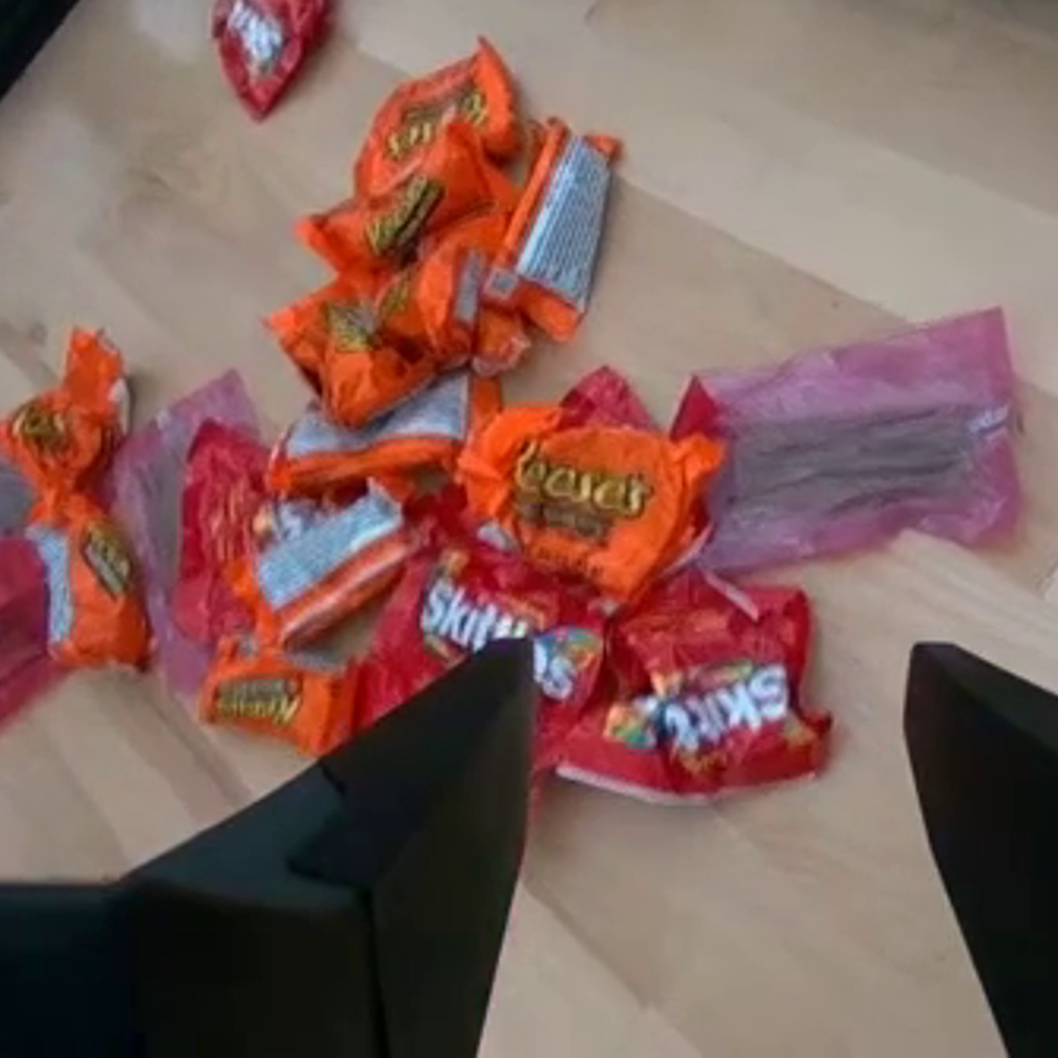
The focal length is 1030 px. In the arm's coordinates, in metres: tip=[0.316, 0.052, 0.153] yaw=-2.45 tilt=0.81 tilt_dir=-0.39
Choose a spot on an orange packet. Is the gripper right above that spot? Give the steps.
Orange packet: pixel (595, 491)
Going straight down, the gripper lands at: (971, 770)
Offset right in the image ≈ -0.087 m
Offset up in the image ≈ 0.074 m
Image right, in the arm's axes = (cos(yaw), sin(yaw)) = (cos(-2.45), sin(-2.45)) = (-0.770, -0.638)
Image up, in the arm's axes = (-sin(yaw), cos(yaw)) = (0.638, -0.770)
Move = offset right * image right + offset up * image up = -0.087 * (-0.770, -0.638) + 0.074 * (0.638, -0.770) = (0.114, -0.001) m
Target = tip + move = (0.316, 0.052) + (0.114, -0.001) = (0.430, 0.051) m
Distance to move = sqrt(0.114^2 + (-0.001)^2) = 0.114 m
Lined up (within 0.02 m)? 0.114 >= 0.02, so no
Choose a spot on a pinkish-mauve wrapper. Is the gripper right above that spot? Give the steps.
Pinkish-mauve wrapper: pixel (866, 427)
Going straight down, the gripper lands at: (971, 770)
Offset right in the image ≈ -0.018 m
Offset up in the image ≈ 0.091 m
Image right, in the arm's axes = (cos(yaw), sin(yaw)) = (cos(-2.45), sin(-2.45)) = (-0.770, -0.638)
Image up, in the arm's axes = (-sin(yaw), cos(yaw)) = (0.638, -0.770)
Move = offset right * image right + offset up * image up = -0.018 * (-0.770, -0.638) + 0.091 * (0.638, -0.770) = (0.072, -0.059) m
Target = tip + move = (0.316, 0.052) + (0.072, -0.059) = (0.388, -0.007) m
Distance to move = sqrt(0.072^2 + (-0.059)^2) = 0.093 m
Lined up (within 0.02 m)? 0.093 >= 0.02, so no
